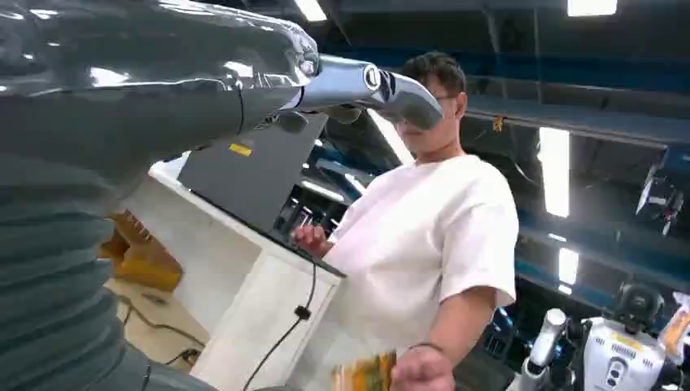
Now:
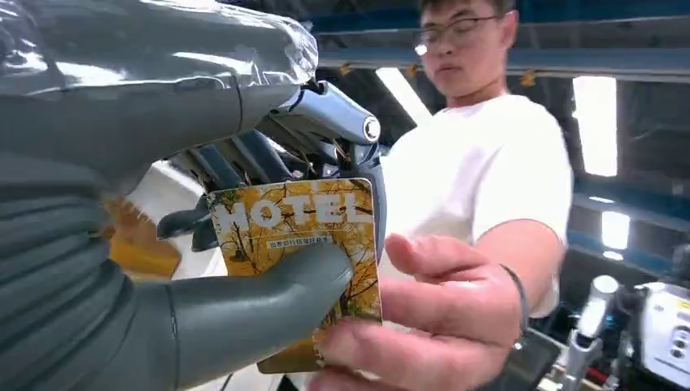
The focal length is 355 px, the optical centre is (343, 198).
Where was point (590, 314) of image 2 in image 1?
[541, 344]
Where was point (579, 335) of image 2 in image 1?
[531, 363]
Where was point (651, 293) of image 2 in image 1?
[594, 327]
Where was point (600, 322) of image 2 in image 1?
[548, 351]
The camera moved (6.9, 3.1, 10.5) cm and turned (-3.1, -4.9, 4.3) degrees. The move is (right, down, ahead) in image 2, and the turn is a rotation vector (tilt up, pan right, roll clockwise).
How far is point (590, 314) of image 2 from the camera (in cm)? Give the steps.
Same point in image 1: (541, 344)
Lens distortion: small
Without the rotation = (541, 344) rotated by (3.1, 4.9, -4.3) degrees = (589, 312)
Shift in y = 312 − 314 = -2 px, too small to triangulate
Depth by eye ≈ 155.3 cm
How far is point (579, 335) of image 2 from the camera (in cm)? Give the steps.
Same point in image 1: (531, 363)
Lens distortion: small
Without the rotation = (531, 363) rotated by (3.1, 4.9, -4.3) degrees = (579, 332)
Shift in y = 332 − 335 = -3 px, too small to triangulate
Depth by eye ≈ 154.8 cm
